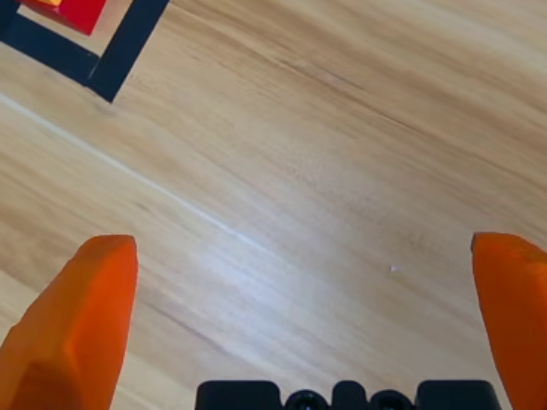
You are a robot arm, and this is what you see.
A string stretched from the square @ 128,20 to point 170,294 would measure 16 cm.
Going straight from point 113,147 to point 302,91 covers 11 cm.
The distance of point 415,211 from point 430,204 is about 1 cm.
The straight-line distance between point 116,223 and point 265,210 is 9 cm.
